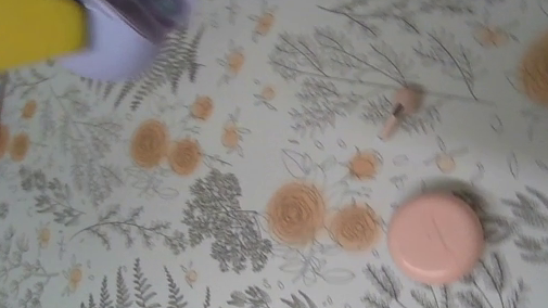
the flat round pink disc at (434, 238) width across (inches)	2
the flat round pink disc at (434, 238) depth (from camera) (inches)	9
